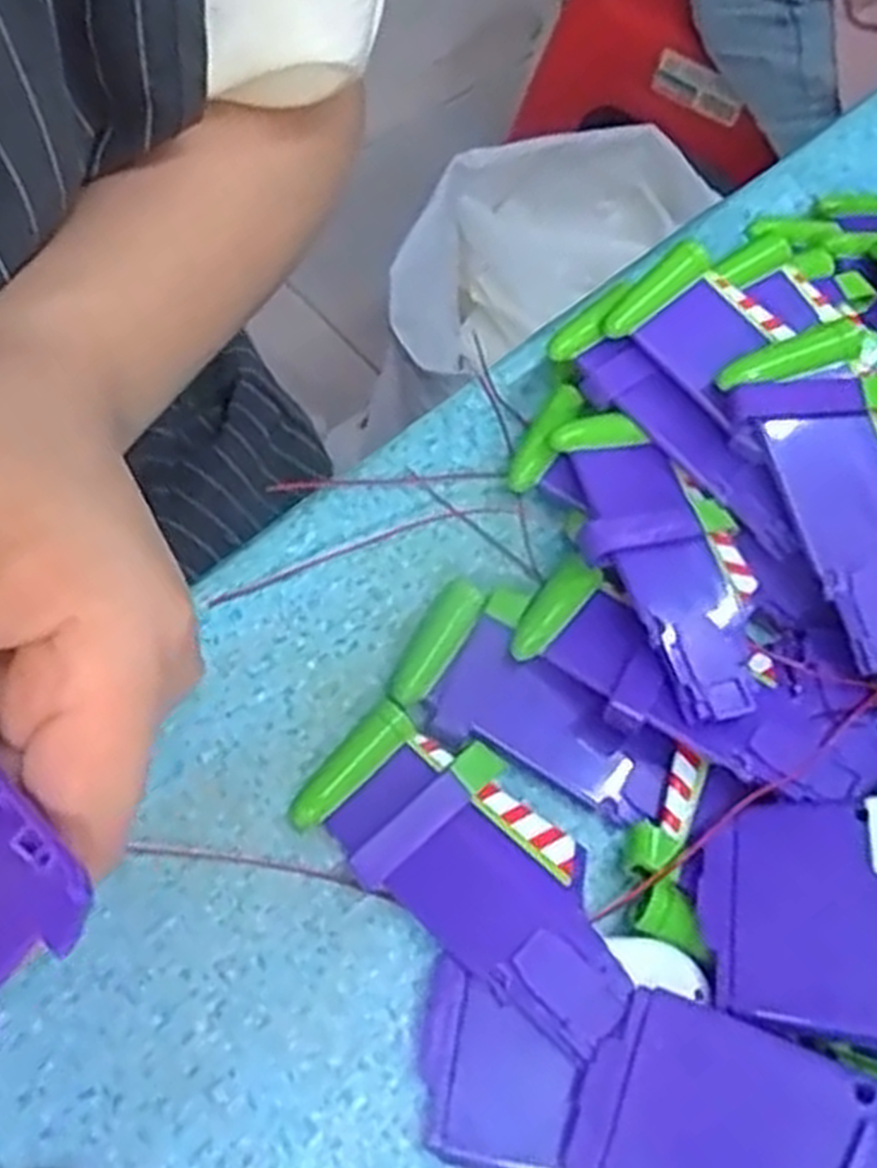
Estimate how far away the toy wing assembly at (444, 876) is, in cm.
26.4
